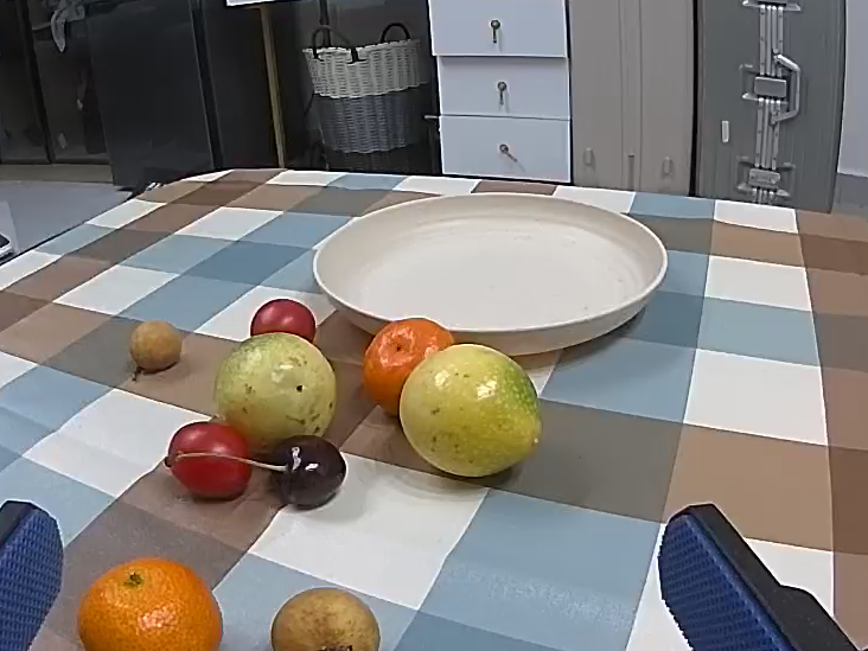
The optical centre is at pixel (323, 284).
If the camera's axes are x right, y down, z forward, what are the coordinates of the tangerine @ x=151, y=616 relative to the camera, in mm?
[-56, 82, 178]

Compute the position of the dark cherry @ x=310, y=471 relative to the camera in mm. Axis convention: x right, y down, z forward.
[-18, 57, 253]

